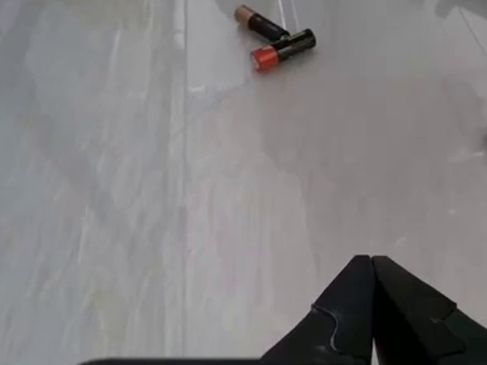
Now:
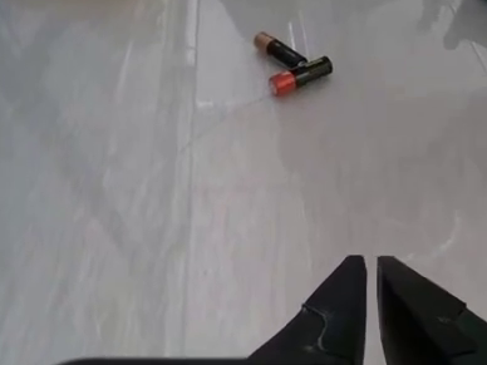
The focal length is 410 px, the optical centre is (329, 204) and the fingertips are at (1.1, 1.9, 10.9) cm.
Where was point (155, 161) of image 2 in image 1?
[147, 147]
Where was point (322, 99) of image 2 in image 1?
[307, 74]
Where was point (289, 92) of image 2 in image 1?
[271, 67]
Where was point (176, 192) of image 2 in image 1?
[169, 178]
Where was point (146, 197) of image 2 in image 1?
[138, 183]
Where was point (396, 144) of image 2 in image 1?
[382, 117]
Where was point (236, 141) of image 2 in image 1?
[228, 124]
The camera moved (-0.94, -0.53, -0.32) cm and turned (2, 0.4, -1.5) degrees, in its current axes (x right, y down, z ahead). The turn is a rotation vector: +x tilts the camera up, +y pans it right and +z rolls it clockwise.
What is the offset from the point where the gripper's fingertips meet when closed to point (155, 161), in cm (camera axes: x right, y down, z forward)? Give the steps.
Match in image 1: (147, 147)
Lens distortion: small
Corrected for the turn = (147, 147) rotated by (-2, -0.4, 1.5) degrees = (146, 157)
Shift in x = 146 - 155 = -9 px, too small to triangulate
Depth by eye ≈ 26.0 cm
Right of the camera ≈ -11.2 cm
Down from the camera ≈ -2.8 cm
From the fingertips = (right, down, depth) - fingertips = (-11.2, -2.8, 26.0) - (1.1, 1.9, 10.9) = (-12.3, -4.7, 15.1) cm
Would closing now pinch that exact spot? no
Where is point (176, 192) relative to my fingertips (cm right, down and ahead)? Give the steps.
Match in image 1: (169, 178)
Lens distortion: small
Corrected for the turn = (169, 178) rotated by (-2, -0.4, 1.5) degrees = (167, 188)
Shift in x = 167 - 176 = -9 px, too small to triangulate
Depth by eye ≈ 24.6 cm
Right of the camera = (x - centre x) * depth / focal length = (176 - 329) * 24.6 / 410 = -9.2 cm
Down from the camera = (y - centre y) * depth / focal length = (192 - 204) * 24.6 / 410 = -0.7 cm
From the fingertips = (right, down, depth) - fingertips = (-9.2, -0.7, 24.6) - (1.1, 1.9, 10.9) = (-10.3, -2.6, 13.7) cm
Would closing now pinch that exact spot? no
